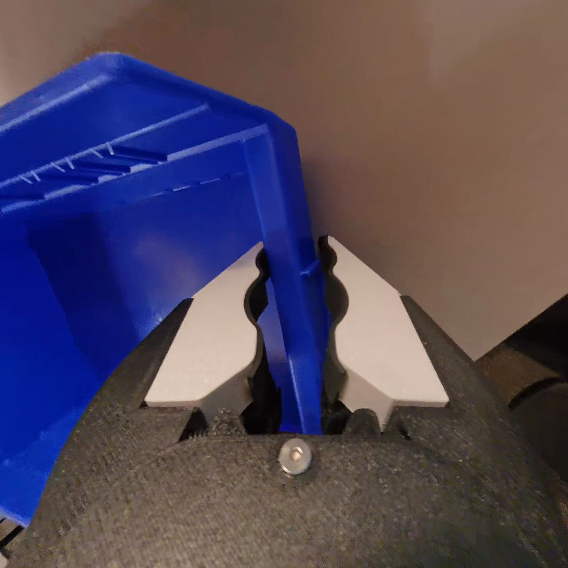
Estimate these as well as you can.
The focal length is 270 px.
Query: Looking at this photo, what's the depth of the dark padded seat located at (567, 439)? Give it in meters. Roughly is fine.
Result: It's about 0.23 meters away.
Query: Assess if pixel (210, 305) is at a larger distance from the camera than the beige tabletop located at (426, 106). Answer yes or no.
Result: no
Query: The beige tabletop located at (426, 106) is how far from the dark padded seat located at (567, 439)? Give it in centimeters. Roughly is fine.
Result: That's roughly 30 centimeters.
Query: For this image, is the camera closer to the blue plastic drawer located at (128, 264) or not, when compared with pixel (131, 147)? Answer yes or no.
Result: no
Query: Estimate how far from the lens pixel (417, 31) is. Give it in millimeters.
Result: Its depth is about 112 millimeters.
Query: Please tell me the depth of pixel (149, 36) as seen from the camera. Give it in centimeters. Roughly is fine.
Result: Estimated at 16 centimeters.
